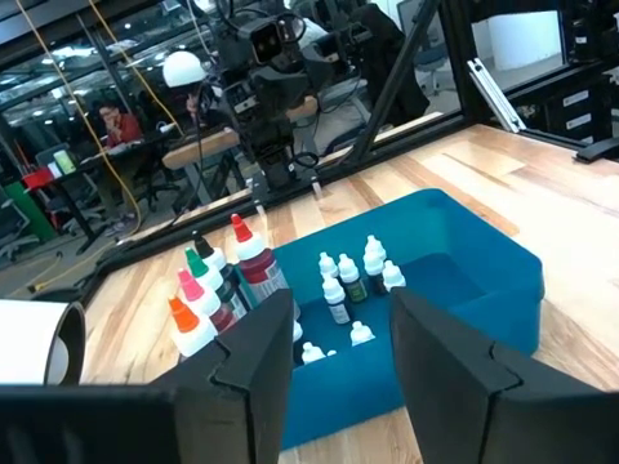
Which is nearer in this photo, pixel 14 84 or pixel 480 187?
pixel 480 187

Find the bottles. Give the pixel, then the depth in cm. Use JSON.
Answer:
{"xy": [228, 279], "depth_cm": 37.3}

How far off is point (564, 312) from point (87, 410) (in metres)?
0.344

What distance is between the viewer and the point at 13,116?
129.74 inches

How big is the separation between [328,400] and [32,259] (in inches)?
156.69

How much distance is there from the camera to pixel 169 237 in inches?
29.77

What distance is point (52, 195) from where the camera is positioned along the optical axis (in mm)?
3419

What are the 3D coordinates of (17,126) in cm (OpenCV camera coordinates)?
(-235.4, -84.6, 331.9)

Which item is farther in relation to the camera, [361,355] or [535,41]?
[535,41]

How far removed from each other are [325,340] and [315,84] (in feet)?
1.088

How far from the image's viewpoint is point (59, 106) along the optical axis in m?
3.338

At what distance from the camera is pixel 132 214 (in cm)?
345.1

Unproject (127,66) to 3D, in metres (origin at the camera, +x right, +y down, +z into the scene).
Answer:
(-1.442, -1.308, 3.277)

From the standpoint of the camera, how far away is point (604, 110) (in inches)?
27.90

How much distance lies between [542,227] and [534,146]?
223 millimetres

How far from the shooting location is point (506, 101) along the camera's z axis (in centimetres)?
65.7

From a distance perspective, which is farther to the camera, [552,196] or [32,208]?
[32,208]

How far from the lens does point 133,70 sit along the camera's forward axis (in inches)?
129.41
